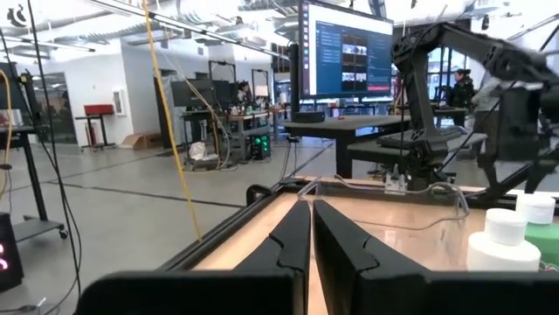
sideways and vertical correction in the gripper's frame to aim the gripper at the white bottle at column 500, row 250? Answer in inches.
Right 6.8 in and down 3.8 in.
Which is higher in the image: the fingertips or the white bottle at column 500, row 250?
The fingertips.
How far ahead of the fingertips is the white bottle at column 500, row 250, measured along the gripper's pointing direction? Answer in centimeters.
~9.9 cm.
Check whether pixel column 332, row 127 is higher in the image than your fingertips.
Yes.
